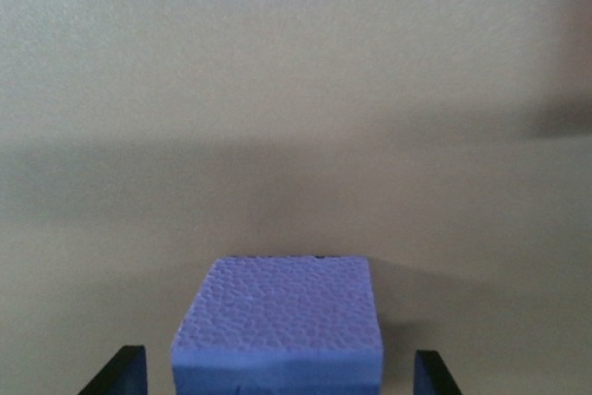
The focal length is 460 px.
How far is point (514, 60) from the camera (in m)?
0.15
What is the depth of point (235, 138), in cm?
16.2
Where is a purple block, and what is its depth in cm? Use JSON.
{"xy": [278, 341], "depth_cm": 12.1}
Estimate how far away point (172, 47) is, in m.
0.15
